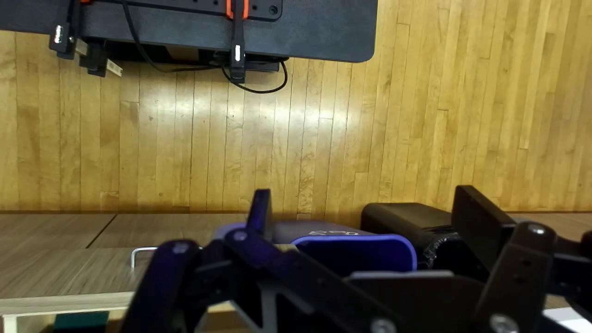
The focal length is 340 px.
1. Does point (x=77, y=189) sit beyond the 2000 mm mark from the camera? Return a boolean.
false
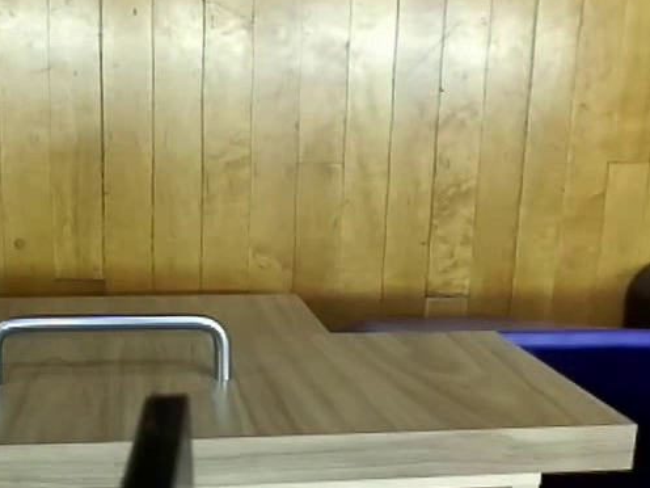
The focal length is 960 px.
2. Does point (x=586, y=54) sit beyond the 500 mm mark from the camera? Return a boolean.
true
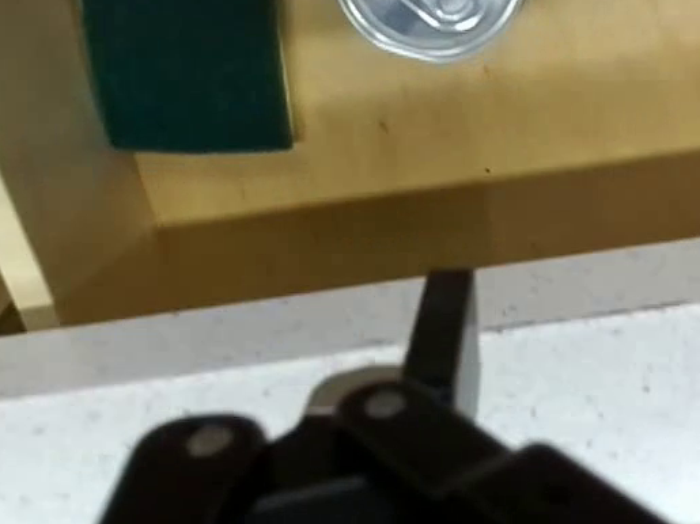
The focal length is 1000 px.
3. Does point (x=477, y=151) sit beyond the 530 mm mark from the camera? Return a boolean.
false
